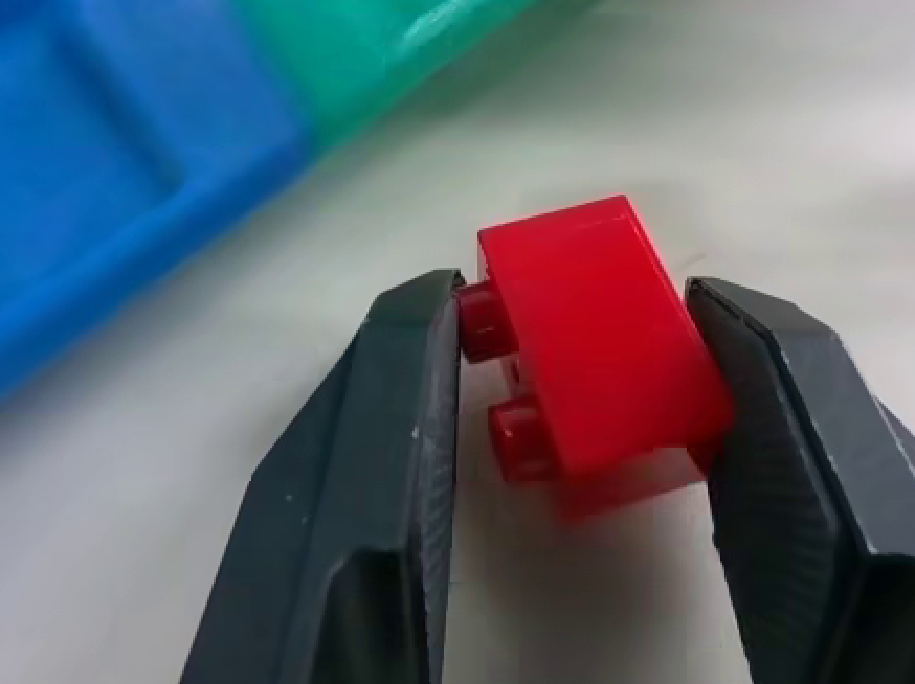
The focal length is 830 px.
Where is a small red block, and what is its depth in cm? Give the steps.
Position in the image: (601, 354)
Edge pixels: (550, 213), (635, 500)
Size in pixels = √((635 − 550)² + (500 − 213)²) = 299 px
True size ≈ 3.3 cm
Depth = focal length × true size ÷ size in pixels = 830 × 3.3 ÷ 299 = 9.2 cm
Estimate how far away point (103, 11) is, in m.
0.077
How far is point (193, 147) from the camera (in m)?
0.081
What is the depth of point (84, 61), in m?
0.076
